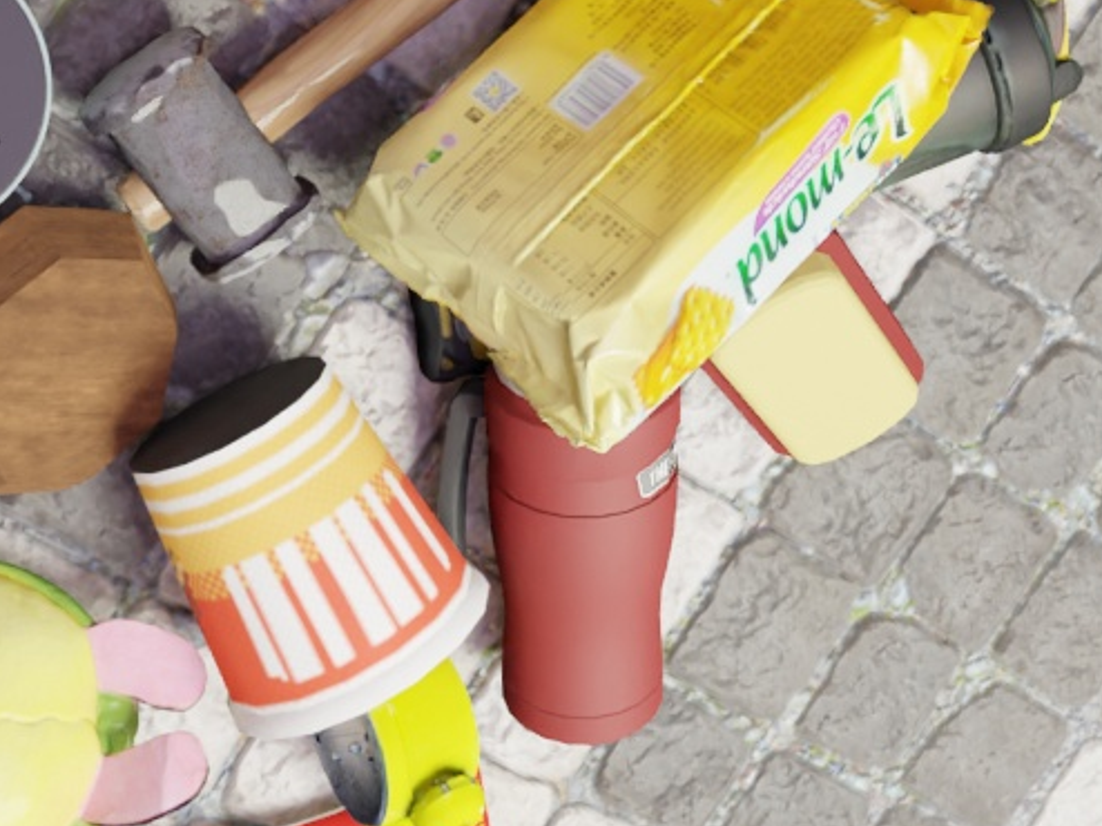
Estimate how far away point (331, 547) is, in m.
0.811
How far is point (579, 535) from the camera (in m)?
0.871
